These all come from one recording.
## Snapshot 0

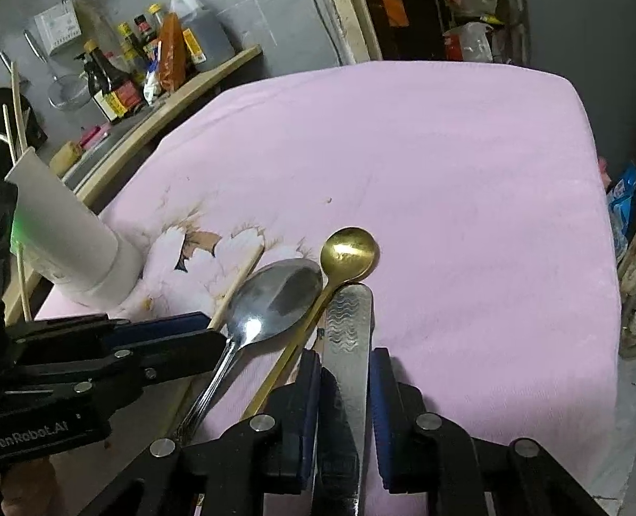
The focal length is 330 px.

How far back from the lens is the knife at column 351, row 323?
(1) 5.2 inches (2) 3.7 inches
1
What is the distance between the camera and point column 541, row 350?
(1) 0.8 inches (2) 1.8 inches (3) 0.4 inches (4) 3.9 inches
4
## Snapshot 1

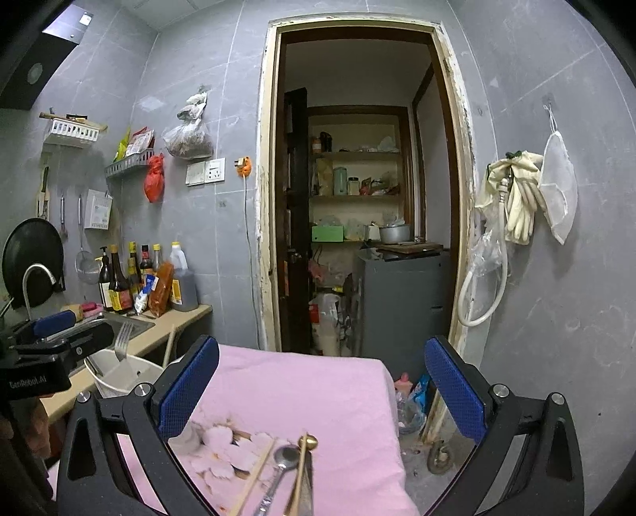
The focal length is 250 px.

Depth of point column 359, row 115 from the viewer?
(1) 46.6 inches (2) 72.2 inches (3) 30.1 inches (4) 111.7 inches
2
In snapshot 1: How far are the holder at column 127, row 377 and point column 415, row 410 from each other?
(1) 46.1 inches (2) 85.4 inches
1
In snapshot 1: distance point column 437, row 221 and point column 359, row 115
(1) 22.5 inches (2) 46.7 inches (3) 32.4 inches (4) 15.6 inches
2
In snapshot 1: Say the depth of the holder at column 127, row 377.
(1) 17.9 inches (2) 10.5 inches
2
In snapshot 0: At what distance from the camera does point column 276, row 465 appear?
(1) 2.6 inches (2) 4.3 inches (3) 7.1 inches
1
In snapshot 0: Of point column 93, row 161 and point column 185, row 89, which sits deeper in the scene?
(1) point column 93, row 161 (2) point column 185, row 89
1
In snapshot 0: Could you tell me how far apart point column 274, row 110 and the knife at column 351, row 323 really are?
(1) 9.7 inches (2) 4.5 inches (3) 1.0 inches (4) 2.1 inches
1
